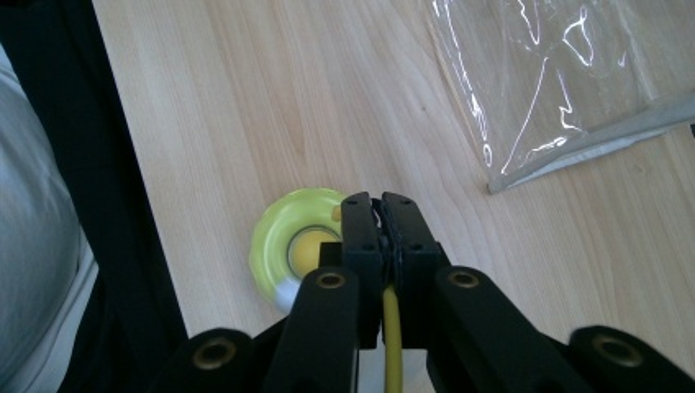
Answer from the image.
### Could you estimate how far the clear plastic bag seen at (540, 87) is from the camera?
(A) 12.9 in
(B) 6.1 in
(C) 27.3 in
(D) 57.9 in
(A)

